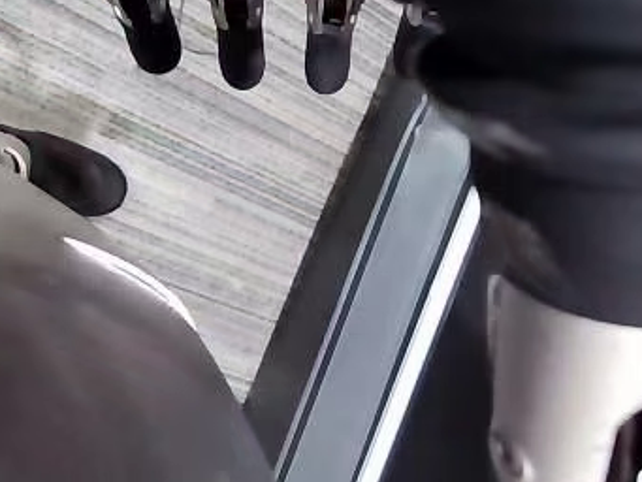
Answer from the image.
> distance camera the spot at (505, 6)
5.7 cm.
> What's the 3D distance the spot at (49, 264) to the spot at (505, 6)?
11.0 cm.
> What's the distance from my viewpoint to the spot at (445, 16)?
6.4 cm.
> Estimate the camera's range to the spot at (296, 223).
65.7 cm.
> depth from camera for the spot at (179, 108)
58.7 cm.
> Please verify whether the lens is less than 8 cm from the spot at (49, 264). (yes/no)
No.
